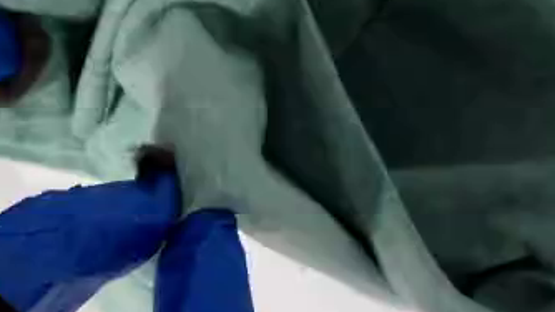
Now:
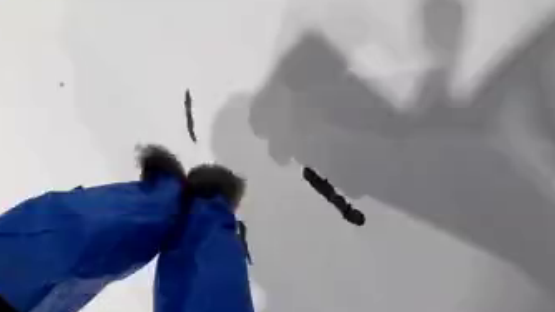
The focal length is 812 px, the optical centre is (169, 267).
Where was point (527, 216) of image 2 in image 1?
out of view
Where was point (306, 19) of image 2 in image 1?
out of view
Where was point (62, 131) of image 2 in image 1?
out of view
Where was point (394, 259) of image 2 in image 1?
out of view
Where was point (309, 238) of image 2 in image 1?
out of view
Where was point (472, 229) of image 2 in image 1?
out of view
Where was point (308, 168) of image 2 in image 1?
out of view
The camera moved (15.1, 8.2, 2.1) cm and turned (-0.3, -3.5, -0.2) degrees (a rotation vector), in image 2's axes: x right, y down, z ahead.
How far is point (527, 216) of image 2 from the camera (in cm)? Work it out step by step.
Same point in image 1: out of view, so can't triangulate
Depth by eye ≈ 14.8 cm
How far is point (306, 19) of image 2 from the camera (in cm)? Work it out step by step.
Same point in image 1: out of view, so can't triangulate
Depth by eye ≈ 17.5 cm
